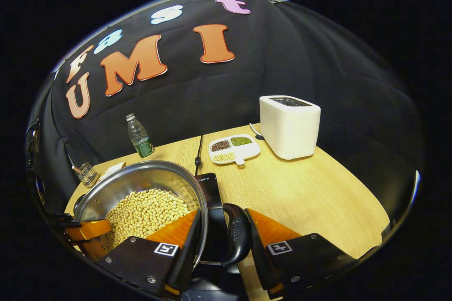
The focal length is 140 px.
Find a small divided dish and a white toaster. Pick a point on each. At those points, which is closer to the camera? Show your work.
Small divided dish: at (247, 151), depth ≈ 39.8 cm
White toaster: at (289, 115), depth ≈ 26.7 cm
Comparison: 26.7 < 39.8
Closer to the camera: white toaster
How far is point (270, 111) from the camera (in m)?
0.33
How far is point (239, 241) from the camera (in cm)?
9.6
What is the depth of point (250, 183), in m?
0.30
